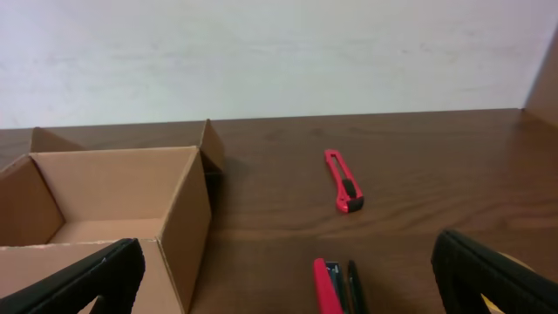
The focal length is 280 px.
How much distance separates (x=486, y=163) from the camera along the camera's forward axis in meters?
0.441

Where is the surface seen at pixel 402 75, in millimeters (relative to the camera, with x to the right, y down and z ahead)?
(259, -165, 580)

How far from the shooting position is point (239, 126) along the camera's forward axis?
1.938ft

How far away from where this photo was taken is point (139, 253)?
85mm

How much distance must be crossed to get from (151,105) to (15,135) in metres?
0.290

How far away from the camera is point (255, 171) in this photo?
44.5 centimetres

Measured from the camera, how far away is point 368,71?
57.4cm

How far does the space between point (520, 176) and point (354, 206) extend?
0.874 ft

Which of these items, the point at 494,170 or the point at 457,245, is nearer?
the point at 457,245

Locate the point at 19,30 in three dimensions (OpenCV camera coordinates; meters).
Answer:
(-0.477, -0.232, 0.521)

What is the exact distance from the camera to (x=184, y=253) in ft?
0.815

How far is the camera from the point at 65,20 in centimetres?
51.0

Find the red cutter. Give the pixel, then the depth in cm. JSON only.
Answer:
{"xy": [343, 181], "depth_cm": 39.4}

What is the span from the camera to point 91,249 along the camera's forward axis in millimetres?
195

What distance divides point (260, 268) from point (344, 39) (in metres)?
0.446

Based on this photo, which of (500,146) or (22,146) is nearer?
(500,146)

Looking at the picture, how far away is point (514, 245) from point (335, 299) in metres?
0.220

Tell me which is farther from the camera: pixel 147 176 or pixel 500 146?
pixel 500 146
